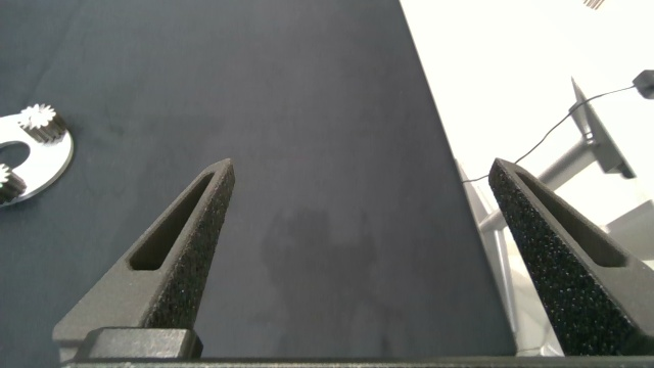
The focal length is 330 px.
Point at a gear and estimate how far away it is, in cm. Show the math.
Location: (42, 123)
Opposite edges: (30, 135), (53, 112)
Size in the image = sqrt((53 - 30)^2 + (135 - 112)^2) = 33 px
Real size: about 3.9 cm
Distance from the camera = focal length * real size / size in the image = 330 * 3.9 / 33 = 39.0 cm
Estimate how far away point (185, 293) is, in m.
0.083
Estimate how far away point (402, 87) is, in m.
0.549
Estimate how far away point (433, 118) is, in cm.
52.1
